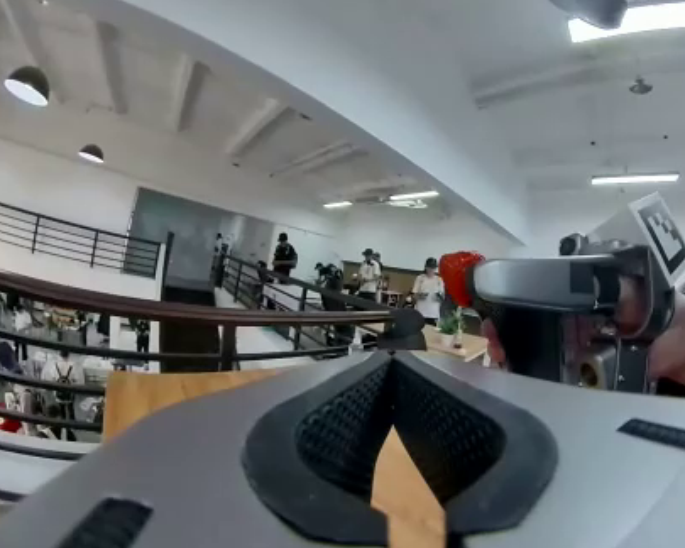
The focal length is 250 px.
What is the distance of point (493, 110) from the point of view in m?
2.056

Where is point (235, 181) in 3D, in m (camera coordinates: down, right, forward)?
(-1.978, -2.441, 5.462)

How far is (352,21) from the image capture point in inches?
42.98

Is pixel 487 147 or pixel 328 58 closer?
pixel 328 58

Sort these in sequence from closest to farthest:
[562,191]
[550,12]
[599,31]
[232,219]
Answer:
[599,31], [550,12], [562,191], [232,219]

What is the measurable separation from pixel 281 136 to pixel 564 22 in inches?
163.43

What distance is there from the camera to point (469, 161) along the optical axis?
6.503 ft

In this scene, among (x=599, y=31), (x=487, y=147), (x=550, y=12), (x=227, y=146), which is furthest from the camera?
(x=227, y=146)

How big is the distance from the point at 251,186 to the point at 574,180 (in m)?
6.316

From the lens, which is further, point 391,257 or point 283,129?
point 391,257

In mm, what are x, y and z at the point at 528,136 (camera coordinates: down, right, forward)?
(-1592, 2157, 2225)

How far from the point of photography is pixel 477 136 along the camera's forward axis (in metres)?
2.063

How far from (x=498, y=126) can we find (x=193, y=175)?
5.608 metres

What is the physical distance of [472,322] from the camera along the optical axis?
3.819 metres

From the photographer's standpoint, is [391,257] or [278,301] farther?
[391,257]

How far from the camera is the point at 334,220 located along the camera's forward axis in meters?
6.649

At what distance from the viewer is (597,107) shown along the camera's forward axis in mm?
1401

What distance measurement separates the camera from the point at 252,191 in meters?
5.724

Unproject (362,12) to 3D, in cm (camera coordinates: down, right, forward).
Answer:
(-161.3, 4.5, 111.4)

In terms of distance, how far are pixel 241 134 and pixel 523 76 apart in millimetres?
4497

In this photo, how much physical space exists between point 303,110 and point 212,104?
11.818 ft

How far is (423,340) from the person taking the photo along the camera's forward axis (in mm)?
1538

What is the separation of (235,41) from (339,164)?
3.877 m
